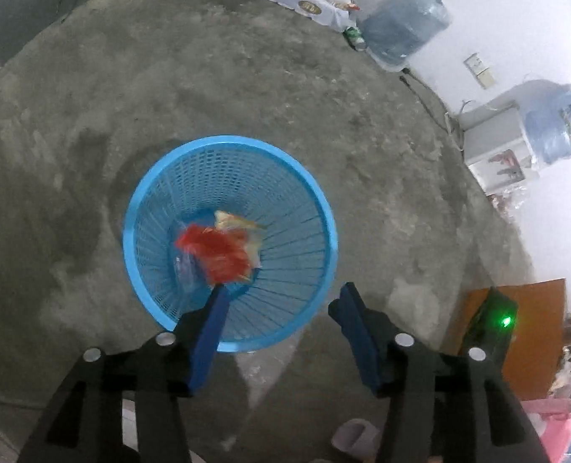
Prompt: How far from the camera would you say the spot at (378,210) is? Tell me briefly.
Response: The camera sees the spot at (378,210) at a depth of 67.4 cm.

Prompt: How far from the camera would you say the spot at (400,261) is? Tell me briefly.
Response: The camera sees the spot at (400,261) at a depth of 68.0 cm.

Prompt: How far from the camera would you say the spot at (64,244) is? Tell me briefly.
Response: The camera sees the spot at (64,244) at a depth of 35.8 cm.

Prompt: How far from the camera would you say the spot at (254,157) is? Tell me briefly.
Response: The camera sees the spot at (254,157) at a depth of 32.6 cm.

Prompt: How far from the camera would you say the spot at (104,289) is? Tell me briefly.
Response: The camera sees the spot at (104,289) at a depth of 38.3 cm.

Prompt: How far from the camera would you say the spot at (149,135) is? Tell me briefly.
Response: The camera sees the spot at (149,135) at a depth of 46.2 cm.

Prompt: Give the depth of the spot at (329,140) relative to the camera. Tell me briefly.
Response: The distance from the camera to the spot at (329,140) is 64.6 cm.

